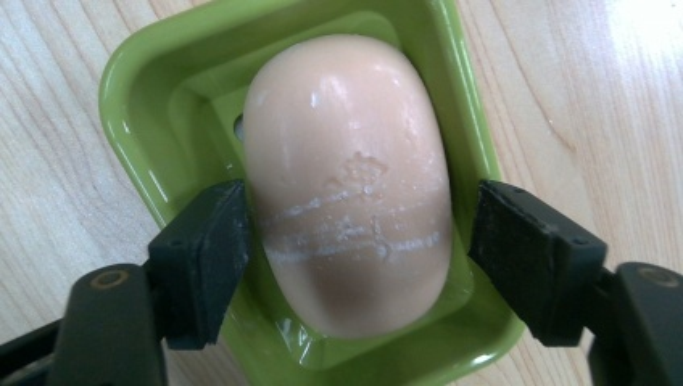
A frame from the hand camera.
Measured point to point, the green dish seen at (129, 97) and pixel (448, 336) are 13 centimeters apart.
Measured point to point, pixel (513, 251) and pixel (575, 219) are 10 centimeters apart.
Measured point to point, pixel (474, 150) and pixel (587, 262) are 4 centimeters apart.
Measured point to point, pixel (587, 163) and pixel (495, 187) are 9 centimeters apart.
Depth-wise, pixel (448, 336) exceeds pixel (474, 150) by 4 centimeters.
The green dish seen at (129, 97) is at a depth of 8 centimeters.
